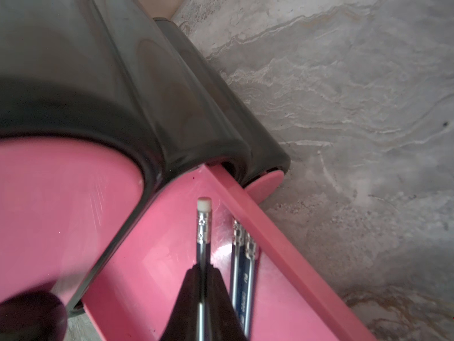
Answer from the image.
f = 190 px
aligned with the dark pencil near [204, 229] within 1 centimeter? Nope.
